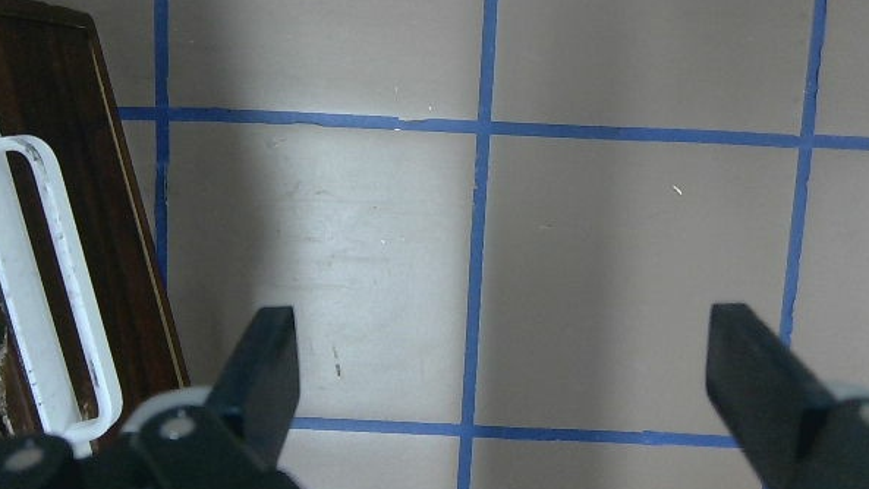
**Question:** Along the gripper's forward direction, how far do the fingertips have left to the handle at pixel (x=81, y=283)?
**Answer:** approx. 17.7 centimetres

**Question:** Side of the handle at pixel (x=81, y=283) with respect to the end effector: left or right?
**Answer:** left

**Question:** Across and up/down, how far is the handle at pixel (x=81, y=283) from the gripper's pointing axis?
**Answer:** left: 20.5 centimetres, then down: 6.5 centimetres

